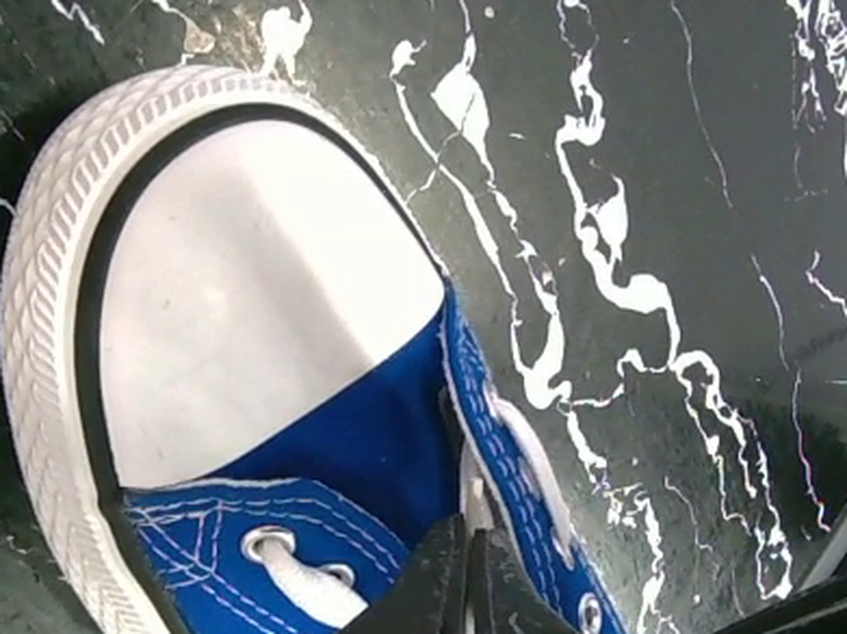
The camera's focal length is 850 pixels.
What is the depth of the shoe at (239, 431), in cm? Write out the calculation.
True span ≈ 8.1 cm
Opposite edges: (42, 524), (466, 325)
Span in the image = √((466 − 42)² + (524 − 325)²) = 468 px
Depth = focal length × true span / span in the image = 850 × 8.1 / 468 = 14.7 cm
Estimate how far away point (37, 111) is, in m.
0.14
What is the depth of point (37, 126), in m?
0.15
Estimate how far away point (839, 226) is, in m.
0.33
